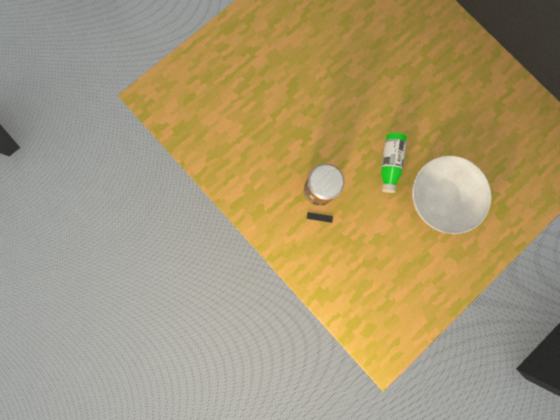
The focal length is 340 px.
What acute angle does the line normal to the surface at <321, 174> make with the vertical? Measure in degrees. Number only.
0
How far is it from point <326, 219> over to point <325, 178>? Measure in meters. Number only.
0.130
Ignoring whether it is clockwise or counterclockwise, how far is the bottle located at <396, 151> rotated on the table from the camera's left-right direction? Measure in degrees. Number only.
80
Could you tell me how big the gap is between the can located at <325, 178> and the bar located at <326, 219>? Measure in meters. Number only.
0.018
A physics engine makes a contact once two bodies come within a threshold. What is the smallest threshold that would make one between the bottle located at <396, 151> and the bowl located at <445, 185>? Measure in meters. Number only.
0.029
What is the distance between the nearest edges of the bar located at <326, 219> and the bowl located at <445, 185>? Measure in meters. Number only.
0.179
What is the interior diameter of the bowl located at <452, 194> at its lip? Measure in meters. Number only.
0.172
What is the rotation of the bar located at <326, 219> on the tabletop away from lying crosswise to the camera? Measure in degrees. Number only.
9
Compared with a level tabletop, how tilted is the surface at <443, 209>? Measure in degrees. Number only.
0
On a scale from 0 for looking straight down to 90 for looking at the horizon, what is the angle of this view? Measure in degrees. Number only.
7
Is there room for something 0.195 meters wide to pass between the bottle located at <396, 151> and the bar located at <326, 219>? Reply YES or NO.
NO
